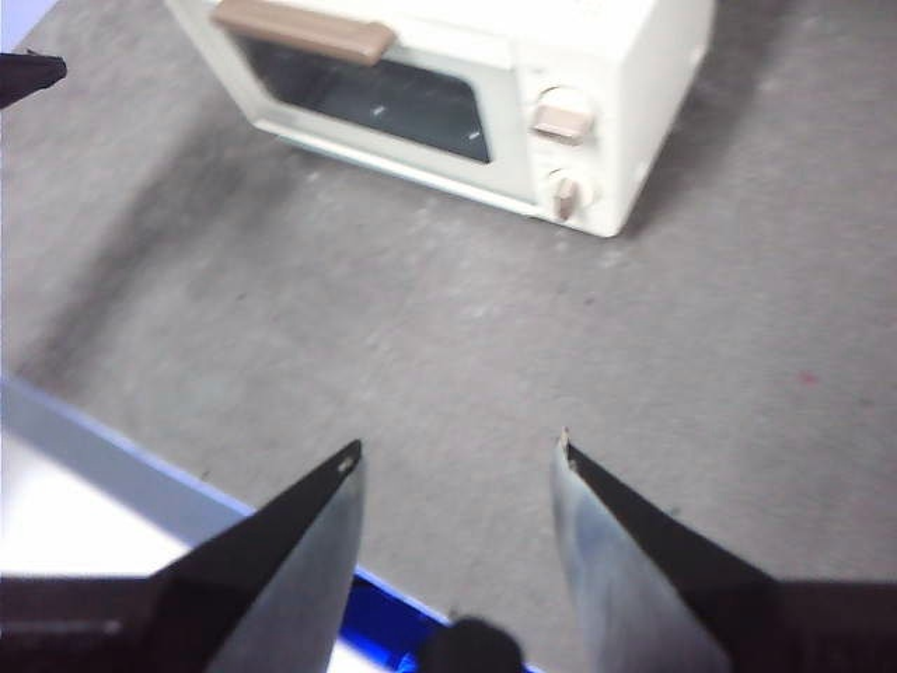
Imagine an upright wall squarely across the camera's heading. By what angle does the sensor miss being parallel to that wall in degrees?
63
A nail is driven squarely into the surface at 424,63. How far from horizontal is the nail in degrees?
7
